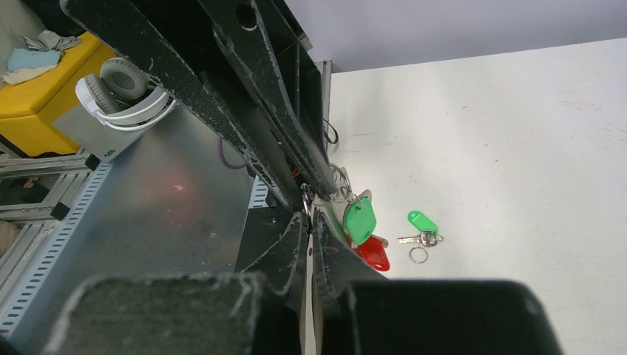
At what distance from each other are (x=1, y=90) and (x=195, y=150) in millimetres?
2192

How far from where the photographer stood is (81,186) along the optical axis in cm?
65.0

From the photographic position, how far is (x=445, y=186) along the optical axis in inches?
19.20

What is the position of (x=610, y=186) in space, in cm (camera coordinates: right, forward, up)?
(41.1, 43.9, -0.9)

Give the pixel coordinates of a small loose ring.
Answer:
(418, 255)

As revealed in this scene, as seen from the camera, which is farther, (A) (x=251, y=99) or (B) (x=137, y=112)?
(B) (x=137, y=112)

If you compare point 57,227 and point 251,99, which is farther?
point 57,227

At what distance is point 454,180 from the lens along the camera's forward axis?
49.2 cm

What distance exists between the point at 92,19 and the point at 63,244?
599 millimetres

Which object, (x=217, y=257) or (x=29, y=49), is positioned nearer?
(x=217, y=257)

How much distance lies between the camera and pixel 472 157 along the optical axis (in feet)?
1.674

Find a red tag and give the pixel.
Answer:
(373, 253)

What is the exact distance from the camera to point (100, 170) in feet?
2.194

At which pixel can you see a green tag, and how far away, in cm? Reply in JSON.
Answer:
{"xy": [360, 220], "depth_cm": 18.9}

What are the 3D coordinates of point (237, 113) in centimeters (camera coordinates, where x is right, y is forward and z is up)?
(-3.4, 14.4, 3.0)

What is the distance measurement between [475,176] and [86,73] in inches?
98.07

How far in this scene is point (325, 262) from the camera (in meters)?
0.087

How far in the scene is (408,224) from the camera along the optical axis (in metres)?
0.460

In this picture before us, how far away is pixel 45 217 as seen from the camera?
59.3 cm

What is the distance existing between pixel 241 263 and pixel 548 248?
413mm
